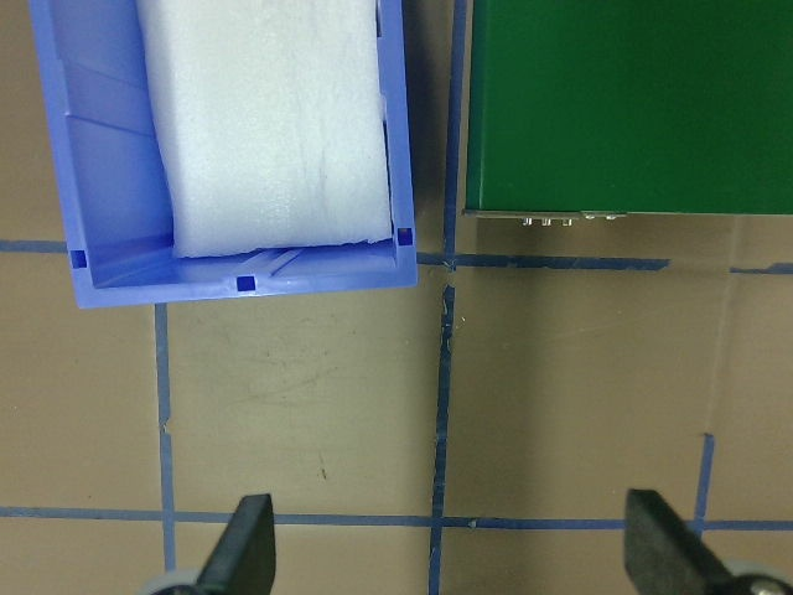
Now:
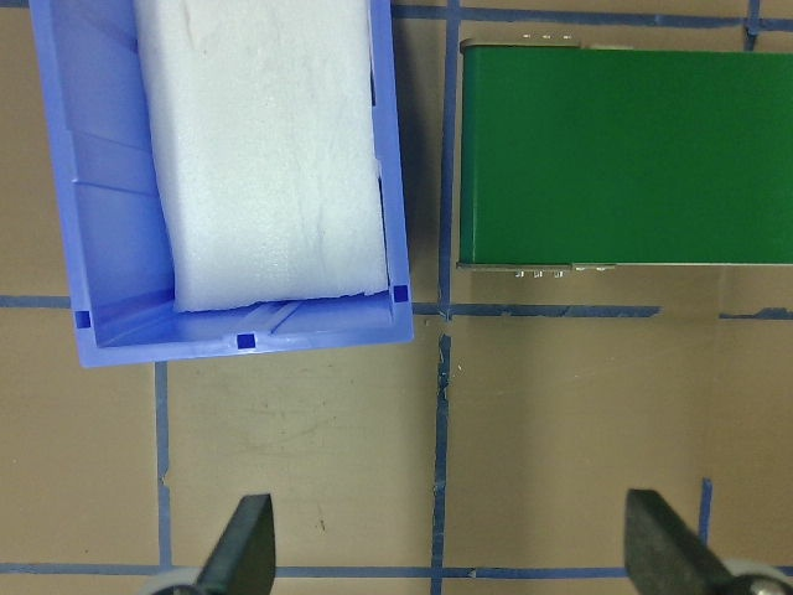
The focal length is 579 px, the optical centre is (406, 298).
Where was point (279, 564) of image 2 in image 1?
[280, 512]
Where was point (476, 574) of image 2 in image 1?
[476, 524]
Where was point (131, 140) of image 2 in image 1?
[127, 77]
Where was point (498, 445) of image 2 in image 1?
[501, 398]
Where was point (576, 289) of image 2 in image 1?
[585, 239]
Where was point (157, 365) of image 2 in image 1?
[157, 307]
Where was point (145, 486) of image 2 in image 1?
[147, 433]
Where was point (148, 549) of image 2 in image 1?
[150, 495]
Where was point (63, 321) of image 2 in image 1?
[61, 266]
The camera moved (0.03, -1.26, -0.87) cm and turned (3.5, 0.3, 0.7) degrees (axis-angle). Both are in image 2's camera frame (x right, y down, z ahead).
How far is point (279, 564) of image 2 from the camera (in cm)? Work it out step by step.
Match in image 1: (280, 512)
Lens distortion: small
With the camera's turn undone = (280, 512) rotated by (-3.5, -0.3, -0.7) degrees = (277, 555)
Shift in y = 555 - 564 = -9 px, too small to triangulate
Estimated depth ~ 51.6 cm
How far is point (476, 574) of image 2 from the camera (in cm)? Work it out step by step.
Match in image 1: (476, 524)
Lens distortion: small
With the camera's turn undone = (476, 524) rotated by (-3.5, -0.3, -0.7) degrees = (478, 565)
Shift in y = 565 - 574 = -9 px, too small to triangulate
Estimated depth ~ 52.4 cm
